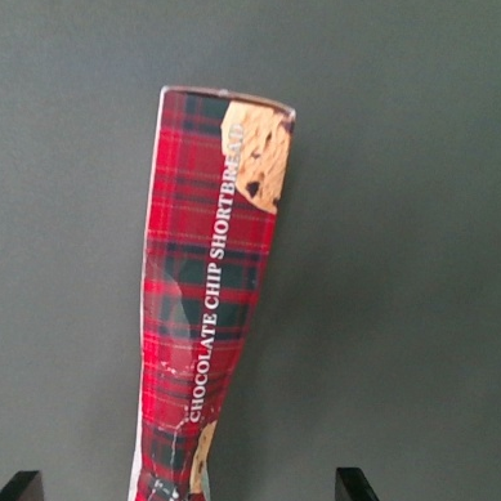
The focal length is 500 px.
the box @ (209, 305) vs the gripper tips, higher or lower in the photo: higher
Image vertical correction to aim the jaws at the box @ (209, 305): up
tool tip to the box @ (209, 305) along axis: 25 millimetres
